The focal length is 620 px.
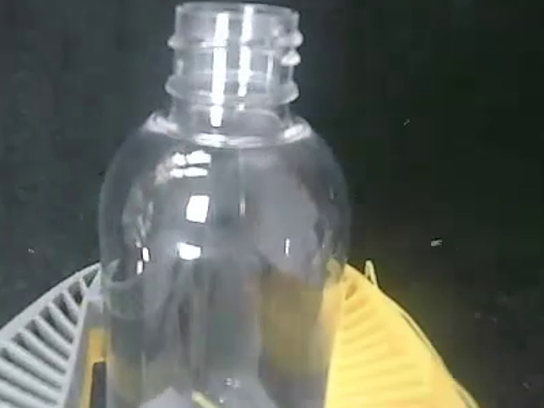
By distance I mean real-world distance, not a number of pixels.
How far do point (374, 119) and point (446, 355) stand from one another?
6.5 centimetres

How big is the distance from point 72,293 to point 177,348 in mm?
25

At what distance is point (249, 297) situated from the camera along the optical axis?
0.334 feet

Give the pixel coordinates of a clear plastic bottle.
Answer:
(227, 150)

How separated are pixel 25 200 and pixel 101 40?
0.155 ft

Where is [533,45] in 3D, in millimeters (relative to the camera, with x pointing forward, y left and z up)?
(148, -59, 36)

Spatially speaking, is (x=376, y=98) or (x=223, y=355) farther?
(x=376, y=98)

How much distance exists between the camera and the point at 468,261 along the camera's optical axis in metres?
0.161

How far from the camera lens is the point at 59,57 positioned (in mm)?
150

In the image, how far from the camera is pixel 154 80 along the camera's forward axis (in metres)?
0.151

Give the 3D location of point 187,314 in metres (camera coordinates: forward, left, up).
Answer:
(0.101, 0.014, -0.018)

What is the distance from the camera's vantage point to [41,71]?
0.494 feet

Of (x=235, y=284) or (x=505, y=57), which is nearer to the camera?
(x=235, y=284)

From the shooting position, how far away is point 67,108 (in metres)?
0.152

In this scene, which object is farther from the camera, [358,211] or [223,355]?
[358,211]

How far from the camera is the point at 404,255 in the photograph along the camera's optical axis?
0.528 ft

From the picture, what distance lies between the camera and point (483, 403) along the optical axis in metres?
0.171

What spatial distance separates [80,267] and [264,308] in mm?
79
